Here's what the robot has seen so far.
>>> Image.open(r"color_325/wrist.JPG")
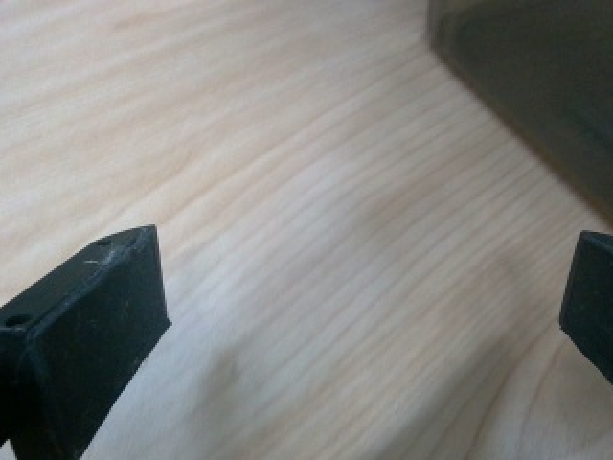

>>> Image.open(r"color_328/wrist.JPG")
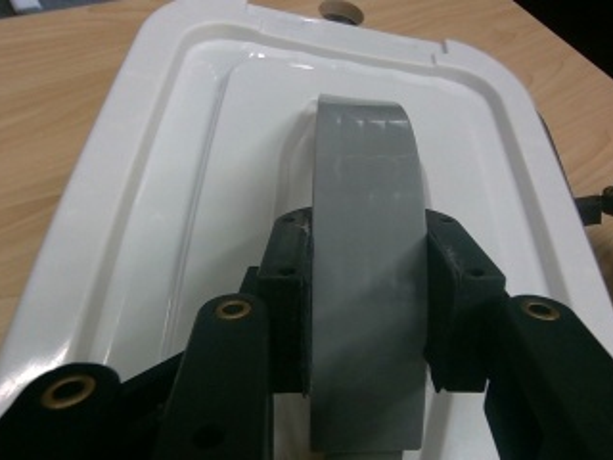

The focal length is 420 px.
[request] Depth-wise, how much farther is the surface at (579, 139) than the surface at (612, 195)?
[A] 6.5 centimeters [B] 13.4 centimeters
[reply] [B]
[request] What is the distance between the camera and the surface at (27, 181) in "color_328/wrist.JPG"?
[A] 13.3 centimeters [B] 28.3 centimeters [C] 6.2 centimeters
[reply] [B]
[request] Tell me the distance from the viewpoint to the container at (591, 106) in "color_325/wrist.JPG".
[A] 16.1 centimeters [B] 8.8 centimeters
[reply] [A]
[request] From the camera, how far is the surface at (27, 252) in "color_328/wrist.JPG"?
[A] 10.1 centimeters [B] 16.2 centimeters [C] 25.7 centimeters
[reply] [C]
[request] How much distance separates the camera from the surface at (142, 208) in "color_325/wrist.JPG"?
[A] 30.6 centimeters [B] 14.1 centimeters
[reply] [B]
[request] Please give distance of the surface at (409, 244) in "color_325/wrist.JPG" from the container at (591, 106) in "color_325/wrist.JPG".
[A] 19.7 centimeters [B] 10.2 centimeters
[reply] [B]
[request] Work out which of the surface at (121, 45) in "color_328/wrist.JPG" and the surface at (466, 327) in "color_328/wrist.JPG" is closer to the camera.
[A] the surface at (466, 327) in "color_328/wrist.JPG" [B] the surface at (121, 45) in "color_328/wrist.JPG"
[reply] [A]
